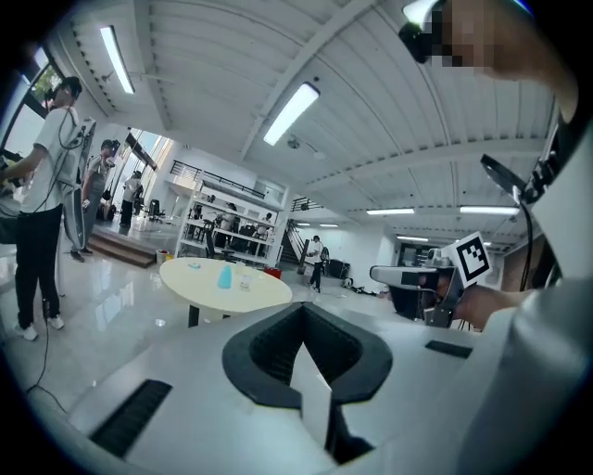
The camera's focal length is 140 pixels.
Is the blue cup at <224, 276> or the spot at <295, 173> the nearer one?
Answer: The blue cup at <224, 276> is closer to the camera.
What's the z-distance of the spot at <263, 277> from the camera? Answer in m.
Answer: About 1.268 metres.
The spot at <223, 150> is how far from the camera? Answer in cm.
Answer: Around 271.7 centimetres.
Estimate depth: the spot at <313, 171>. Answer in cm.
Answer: 310.9 centimetres.
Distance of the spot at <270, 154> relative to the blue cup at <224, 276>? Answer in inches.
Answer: About 115.0 inches apart.
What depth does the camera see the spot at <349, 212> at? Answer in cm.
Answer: Estimated at 488.8 centimetres.
